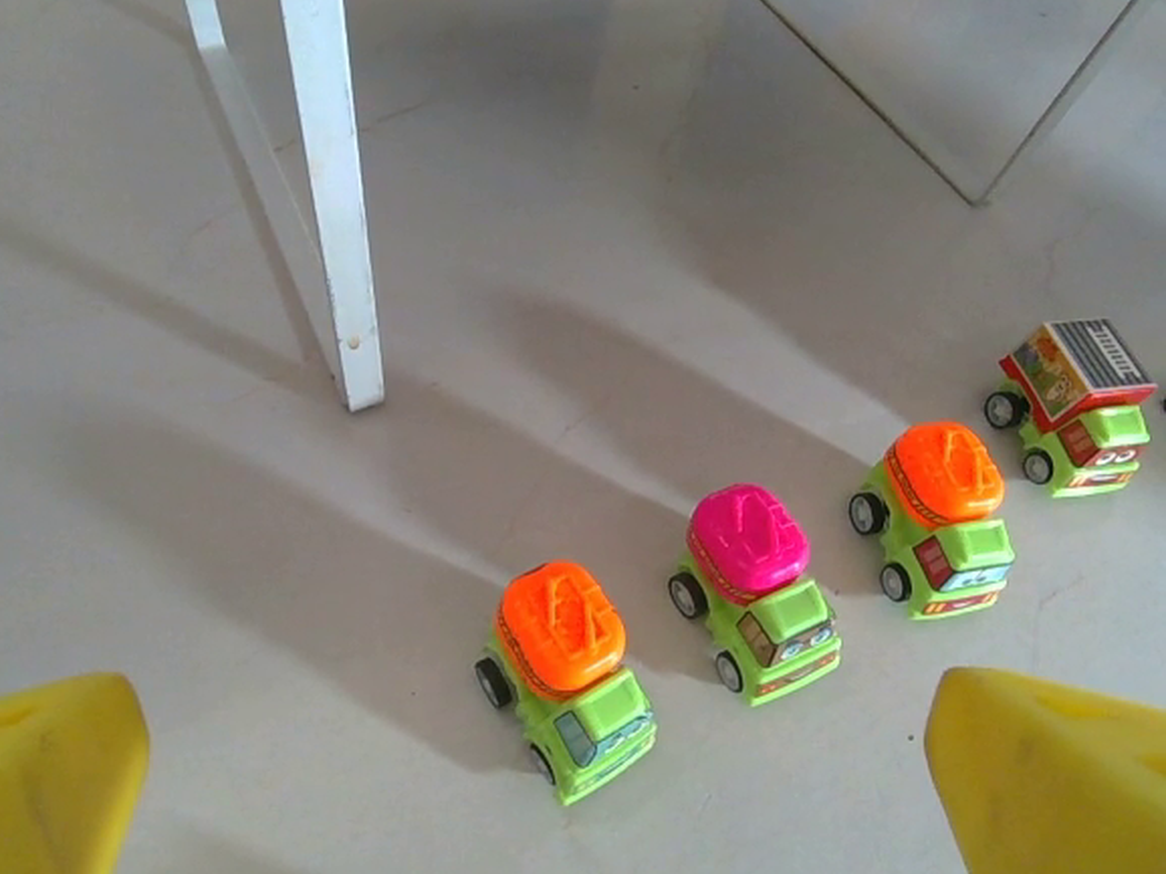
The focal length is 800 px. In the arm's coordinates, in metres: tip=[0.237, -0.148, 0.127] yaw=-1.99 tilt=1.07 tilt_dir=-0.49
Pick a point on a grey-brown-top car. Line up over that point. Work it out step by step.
Grey-brown-top car: at (1082, 404)
Where the gripper would land: (472, 846)
Gap right in the picture ≈ 0.183 m
Gap up in the picture ≈ 0.119 m
Picture right, in the arm's axes = (cos(yaw), sin(yaw)) = (cos(-1.99), sin(-1.99)) = (-0.407, -0.913)
Picture up, in the arm's axes = (-sin(yaw), cos(yaw)) = (0.913, -0.407)
Move = gap right · picture right + gap up · picture up = 0.183 · (-0.407, -0.913) + 0.119 · (0.913, -0.407) = (0.034, -0.216) m
New position = tip + move = (0.237, -0.148) + (0.034, -0.216) = (0.271, -0.364) m
Distance to move = √(0.034² + (-0.216)²) = 0.219 m
Lined up before the move (within 0.02 m)? 0.219 ≥ 0.02, so no
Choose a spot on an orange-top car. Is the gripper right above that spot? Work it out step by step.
Orange-top car: at (565, 677)
Where the gripper would land: (472, 846)
Gap right in the picture ≈ 0.017 m
Gap up in the picture ≈ 0.030 m
Picture right, in the arm's axes = (cos(yaw), sin(yaw)) = (cos(-1.99), sin(-1.99)) = (-0.407, -0.913)
Picture up, in the arm's axes = (-sin(yaw), cos(yaw)) = (0.913, -0.407)
Move = gap right · picture right + gap up · picture up = 0.017 · (-0.407, -0.913) + 0.030 · (0.913, -0.407) = (0.020, -0.028) m
New position = tip + move = (0.237, -0.148) + (0.020, -0.028) = (0.257, -0.176) m
Distance to move = √(0.020² + (-0.028)²) = 0.034 m
Lined up (within 0.02 m)? 0.034 ≥ 0.02, so no
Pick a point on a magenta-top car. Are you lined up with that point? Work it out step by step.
Magenta-top car: at (757, 584)
Where the gripper would land: (472, 846)
Gap right in the picture ≈ 0.067 m
Gap up in the picture ≈ 0.055 m
Picture right, in the arm's axes = (cos(yaw), sin(yaw)) = (cos(-1.99), sin(-1.99)) = (-0.407, -0.913)
Picture up, in the arm's axes = (-sin(yaw), cos(yaw)) = (0.913, -0.407)
Move = gap right · picture right + gap up · picture up = 0.067 · (-0.407, -0.913) + 0.055 · (0.913, -0.407) = (0.023, -0.084) m
New position = tip + move = (0.237, -0.148) + (0.023, -0.084) = (0.260, -0.232) m
Distance to move = √(0.023² + (-0.084)²) = 0.087 m
Lined up (within 0.02 m)? 0.087 ≥ 0.02, so no
